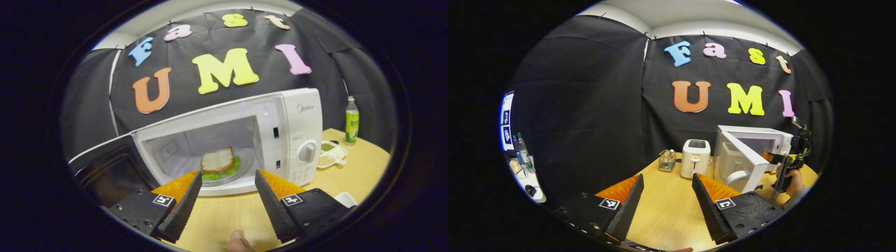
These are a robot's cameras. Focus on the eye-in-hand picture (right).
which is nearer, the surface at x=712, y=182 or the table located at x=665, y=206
the surface at x=712, y=182
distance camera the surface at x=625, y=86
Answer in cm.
79.7 centimeters
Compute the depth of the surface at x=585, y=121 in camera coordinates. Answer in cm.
58.6 centimeters
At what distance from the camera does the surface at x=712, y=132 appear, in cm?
87.2 centimeters
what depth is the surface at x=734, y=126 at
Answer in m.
0.825 meters
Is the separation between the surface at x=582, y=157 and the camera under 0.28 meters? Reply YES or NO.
NO
